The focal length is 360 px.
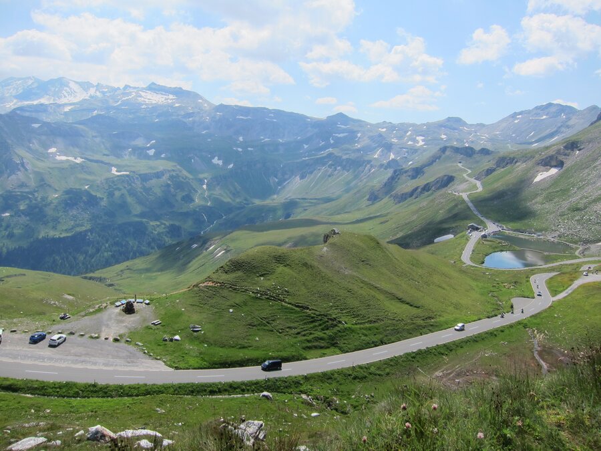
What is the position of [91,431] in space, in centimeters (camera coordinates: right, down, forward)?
(-1389, 1369, 2397)

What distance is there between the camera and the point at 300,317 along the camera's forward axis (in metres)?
65.1

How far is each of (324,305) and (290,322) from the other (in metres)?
9.25

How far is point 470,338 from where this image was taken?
6881cm

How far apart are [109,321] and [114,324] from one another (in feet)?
6.04

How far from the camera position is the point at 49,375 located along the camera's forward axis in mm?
43250

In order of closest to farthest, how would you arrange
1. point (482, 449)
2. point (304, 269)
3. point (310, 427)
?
point (482, 449), point (310, 427), point (304, 269)

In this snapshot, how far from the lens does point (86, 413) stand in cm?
3406

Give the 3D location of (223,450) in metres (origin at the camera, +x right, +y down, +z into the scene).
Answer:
(-2.23, 6.50, 10.40)

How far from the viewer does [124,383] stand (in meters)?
43.5

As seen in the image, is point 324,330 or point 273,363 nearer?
point 273,363

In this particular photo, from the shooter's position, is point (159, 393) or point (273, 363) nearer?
point (159, 393)

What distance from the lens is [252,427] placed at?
18438mm

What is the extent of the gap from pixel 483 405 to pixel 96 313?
66.3 meters

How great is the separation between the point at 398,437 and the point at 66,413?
35518 millimetres

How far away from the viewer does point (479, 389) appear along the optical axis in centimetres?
1410

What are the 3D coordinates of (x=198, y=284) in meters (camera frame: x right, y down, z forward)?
(-20.58, 12.01, 72.75)

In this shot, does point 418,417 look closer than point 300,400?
Yes

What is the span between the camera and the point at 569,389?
13.0m

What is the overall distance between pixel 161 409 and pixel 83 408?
7.50 m

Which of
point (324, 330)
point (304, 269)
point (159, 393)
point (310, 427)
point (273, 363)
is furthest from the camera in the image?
point (304, 269)

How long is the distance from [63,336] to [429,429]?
187 ft

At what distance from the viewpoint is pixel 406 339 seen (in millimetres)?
67750
